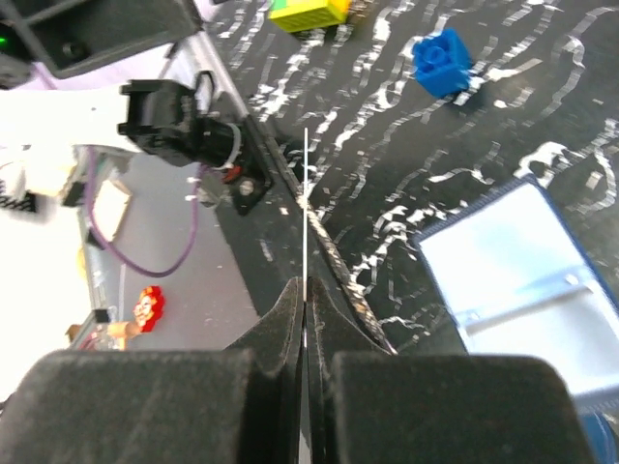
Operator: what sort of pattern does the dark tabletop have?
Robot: white marble-like veins
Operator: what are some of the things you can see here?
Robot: robot arm, blocks, purple cable, white tray-like object
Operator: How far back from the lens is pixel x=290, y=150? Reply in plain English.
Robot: Approximately 0.46 m.
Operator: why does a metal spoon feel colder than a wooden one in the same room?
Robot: metal conducts heat away from your hand faster than wood does.
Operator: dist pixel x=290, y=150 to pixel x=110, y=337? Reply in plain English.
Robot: My estimate is 0.53 m.
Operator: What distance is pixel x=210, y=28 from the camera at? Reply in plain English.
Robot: I'd say 0.62 m.
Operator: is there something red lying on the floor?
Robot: yes
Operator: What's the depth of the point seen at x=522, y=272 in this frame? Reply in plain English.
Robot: Its depth is about 0.26 m.
